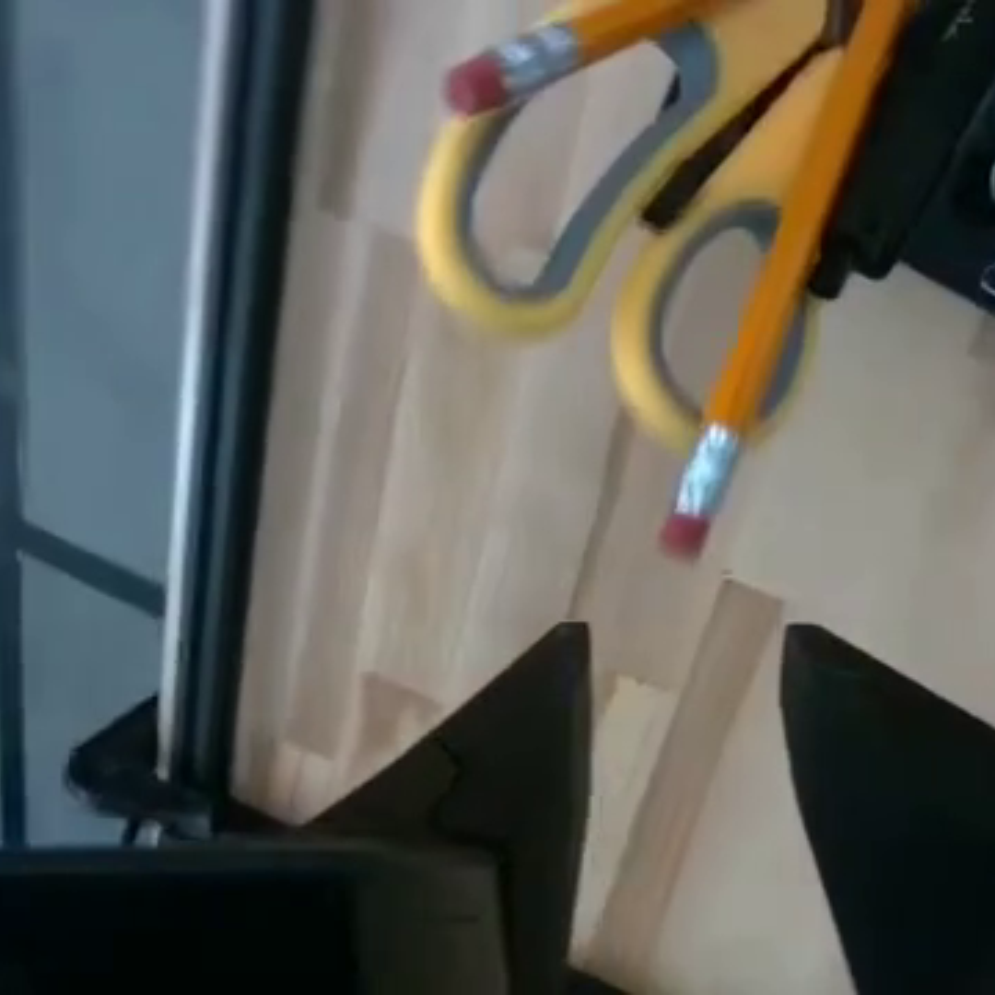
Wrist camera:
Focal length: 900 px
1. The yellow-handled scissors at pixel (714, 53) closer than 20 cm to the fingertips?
Yes.
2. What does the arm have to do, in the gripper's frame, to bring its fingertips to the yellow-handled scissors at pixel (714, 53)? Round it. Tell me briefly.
Shift 1 cm right, 8 cm up and 7 cm forward.
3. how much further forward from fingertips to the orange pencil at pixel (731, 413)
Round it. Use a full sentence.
In the gripper's forward direction, the gap from the tips to the orange pencil at pixel (731, 413) measures 5 cm.
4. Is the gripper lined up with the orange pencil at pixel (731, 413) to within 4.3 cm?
Yes.
